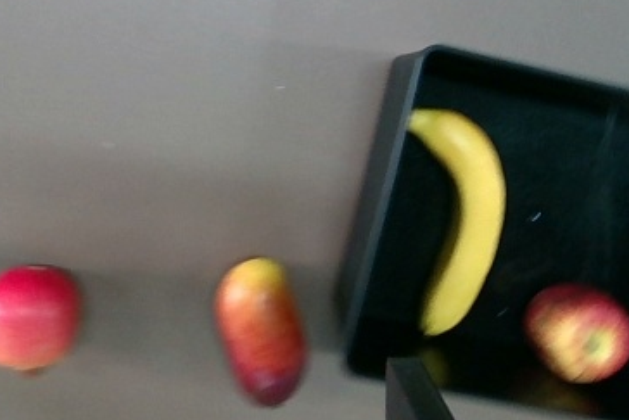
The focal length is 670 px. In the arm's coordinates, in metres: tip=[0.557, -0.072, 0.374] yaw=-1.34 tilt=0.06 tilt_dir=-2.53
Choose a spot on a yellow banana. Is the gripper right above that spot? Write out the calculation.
Yellow banana: pixel (450, 133)
Where the gripper would land: (211, 130)
Gap right in the image ≈ 0.185 m
Gap up in the image ≈ -0.003 m
Image right, in the arm's axes = (cos(yaw), sin(yaw)) = (cos(-1.34), sin(-1.34)) = (0.229, -0.973)
Image up, in the arm's axes = (-sin(yaw), cos(yaw)) = (0.973, 0.229)
Move = gap right * image right + gap up * image up = 0.185 * (0.229, -0.973) + (-0.003) * (0.973, 0.229) = (0.039, -0.181) m
New position = tip + move = (0.557, -0.072) + (0.039, -0.181) = (0.596, -0.253) m
Distance to move = sqrt(0.039^2 + (-0.181)^2) = 0.185 m
Lined up (within 0.02 m)? 0.185 >= 0.02, so no
